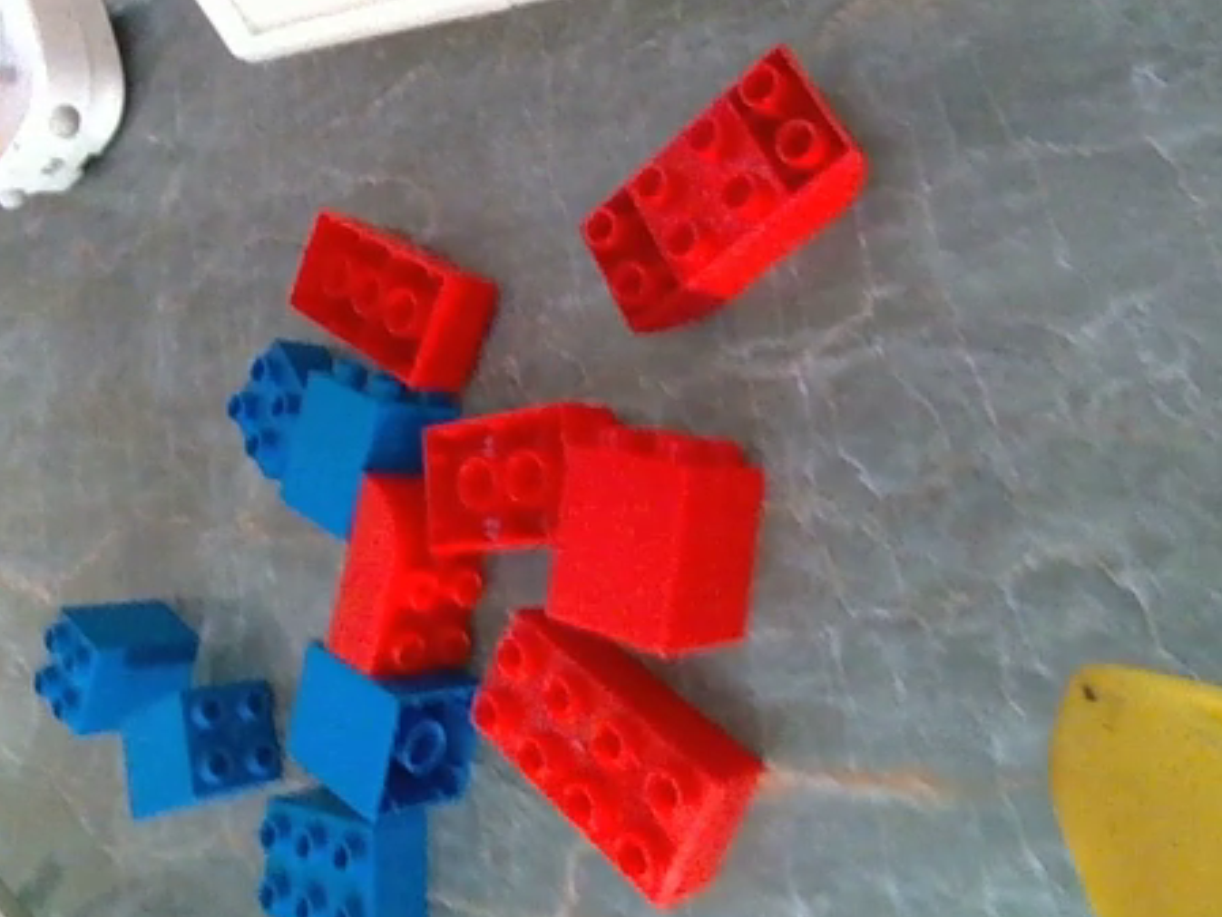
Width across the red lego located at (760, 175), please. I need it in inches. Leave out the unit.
1.4

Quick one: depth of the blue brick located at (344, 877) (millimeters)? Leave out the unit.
278

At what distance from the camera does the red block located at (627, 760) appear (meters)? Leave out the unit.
0.222

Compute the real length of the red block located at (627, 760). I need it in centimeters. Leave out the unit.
6.4

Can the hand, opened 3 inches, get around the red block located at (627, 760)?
yes

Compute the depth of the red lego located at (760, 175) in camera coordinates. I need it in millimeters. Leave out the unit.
223

